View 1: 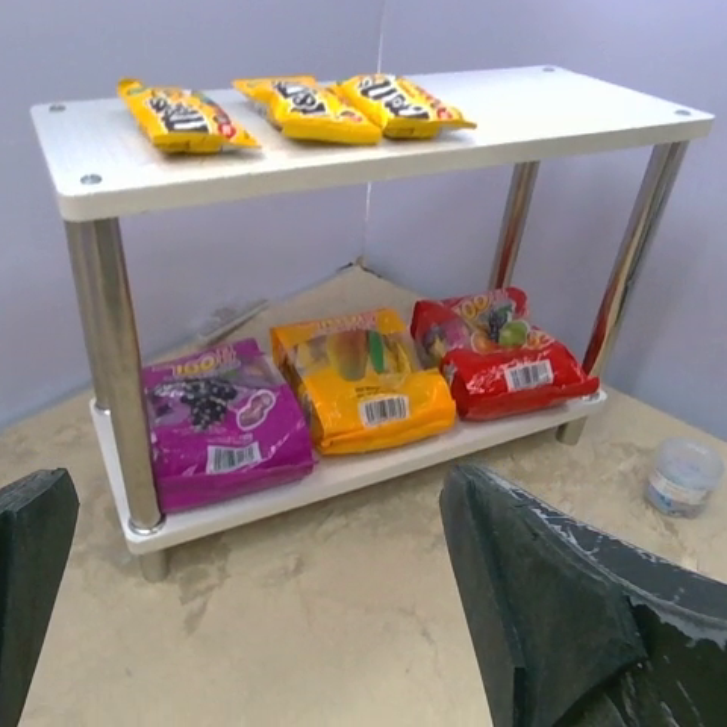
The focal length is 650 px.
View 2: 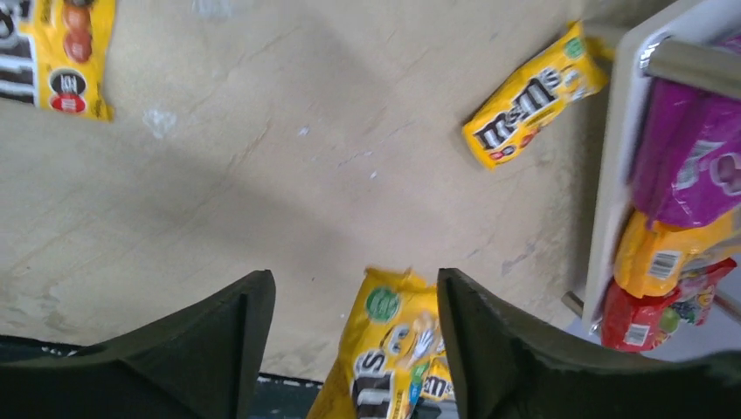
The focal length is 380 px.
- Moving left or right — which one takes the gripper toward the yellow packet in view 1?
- left
